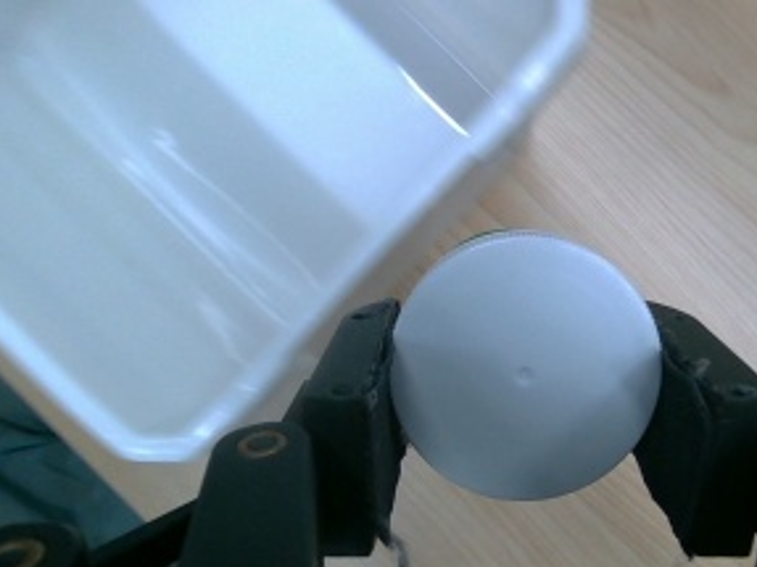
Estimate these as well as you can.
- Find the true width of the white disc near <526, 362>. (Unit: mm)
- 40 mm.
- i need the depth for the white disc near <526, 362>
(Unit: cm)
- 8.5 cm.
